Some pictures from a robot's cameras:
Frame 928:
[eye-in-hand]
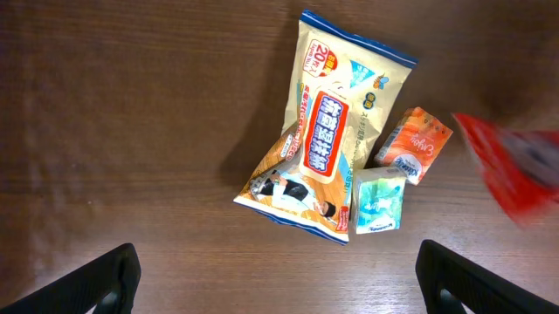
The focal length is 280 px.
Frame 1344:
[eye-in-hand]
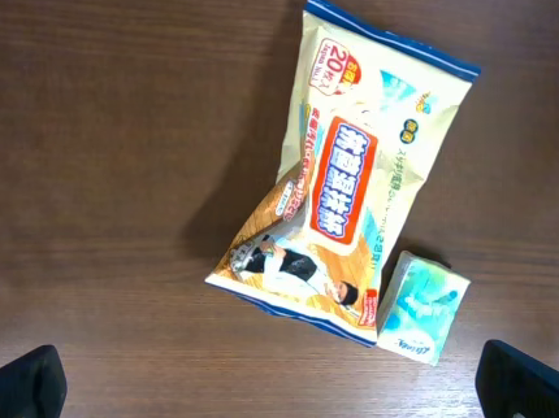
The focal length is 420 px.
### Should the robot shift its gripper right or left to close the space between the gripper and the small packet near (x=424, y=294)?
right

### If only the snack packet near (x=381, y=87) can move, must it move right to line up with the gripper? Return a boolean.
false

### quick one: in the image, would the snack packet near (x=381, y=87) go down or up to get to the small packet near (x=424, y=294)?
down

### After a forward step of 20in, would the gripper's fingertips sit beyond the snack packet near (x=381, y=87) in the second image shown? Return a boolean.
true

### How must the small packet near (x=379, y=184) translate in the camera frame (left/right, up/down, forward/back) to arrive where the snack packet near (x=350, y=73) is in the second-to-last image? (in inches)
1.2 left, 4.7 up, 0.1 forward

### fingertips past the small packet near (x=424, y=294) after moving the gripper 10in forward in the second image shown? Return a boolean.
true

